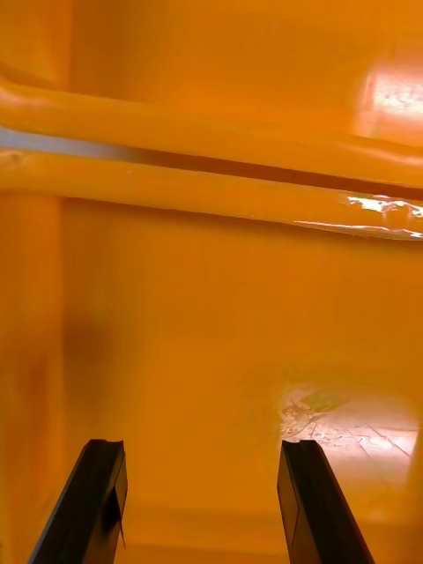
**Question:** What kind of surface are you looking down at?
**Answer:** You are looking down at the smooth, shiny inside of empty orange bins.

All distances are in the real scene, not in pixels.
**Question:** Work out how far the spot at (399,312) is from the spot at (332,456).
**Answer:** 11.6 cm.

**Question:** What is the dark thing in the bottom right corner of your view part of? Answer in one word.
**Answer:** Gripper

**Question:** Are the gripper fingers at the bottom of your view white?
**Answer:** No, they're black.

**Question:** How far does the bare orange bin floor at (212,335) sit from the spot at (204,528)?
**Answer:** 16.5 cm.

